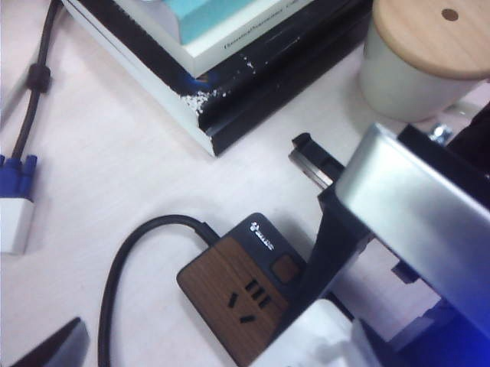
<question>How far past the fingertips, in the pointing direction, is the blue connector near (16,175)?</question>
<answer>163 mm.</answer>
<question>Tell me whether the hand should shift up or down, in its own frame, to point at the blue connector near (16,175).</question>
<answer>Down.</answer>
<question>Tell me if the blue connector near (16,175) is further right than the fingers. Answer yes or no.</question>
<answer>No.</answer>
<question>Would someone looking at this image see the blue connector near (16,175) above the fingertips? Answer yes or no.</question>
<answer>Yes.</answer>
